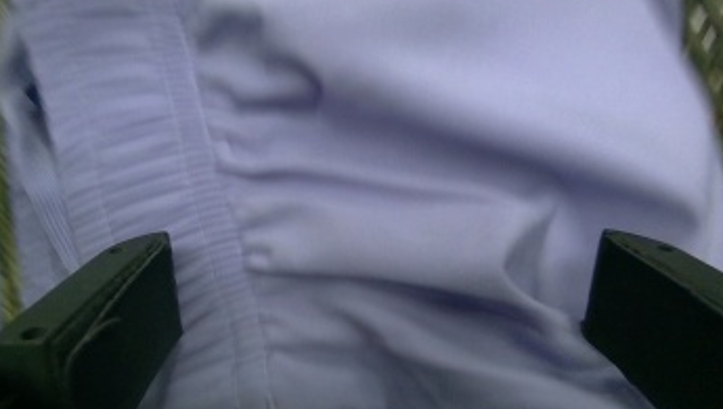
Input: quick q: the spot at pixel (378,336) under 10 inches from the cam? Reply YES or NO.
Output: YES
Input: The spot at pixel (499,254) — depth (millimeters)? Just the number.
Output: 112
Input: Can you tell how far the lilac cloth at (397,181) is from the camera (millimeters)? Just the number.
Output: 125
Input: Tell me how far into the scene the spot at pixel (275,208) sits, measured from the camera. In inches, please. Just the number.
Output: 4.6
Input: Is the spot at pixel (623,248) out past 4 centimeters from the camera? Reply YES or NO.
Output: YES
